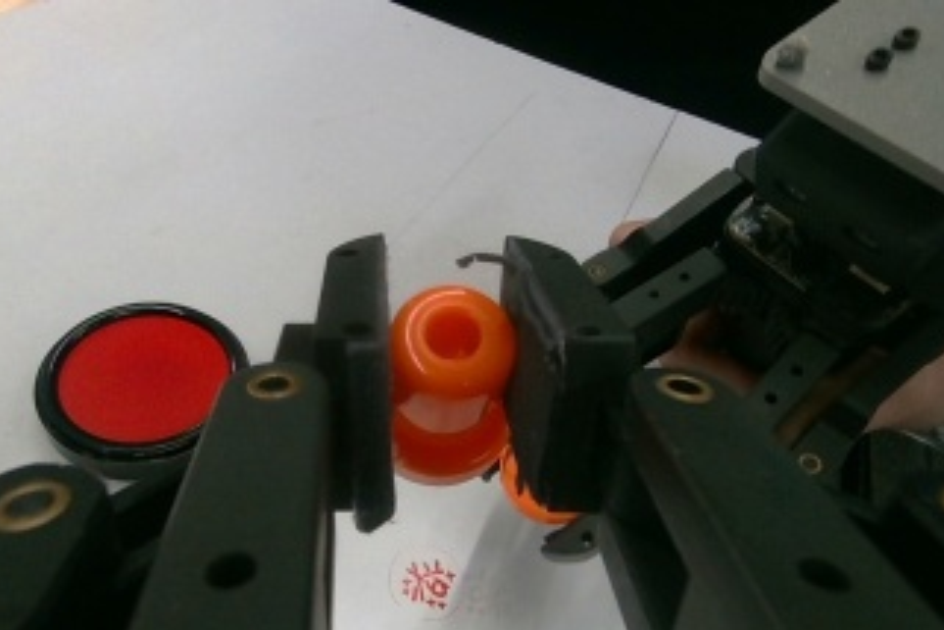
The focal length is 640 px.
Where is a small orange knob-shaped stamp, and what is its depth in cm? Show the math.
Position in the image: (454, 345)
Edges: (452, 287), (452, 481)
Apparent size = 481 - 287 = 194 px
True size ≈ 3.1 cm
Distance from the camera = focal length * true size / apparent size = 640 * 3.1 / 194 = 10.2 cm
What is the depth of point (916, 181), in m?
0.128
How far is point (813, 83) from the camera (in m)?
0.126
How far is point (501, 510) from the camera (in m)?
0.220
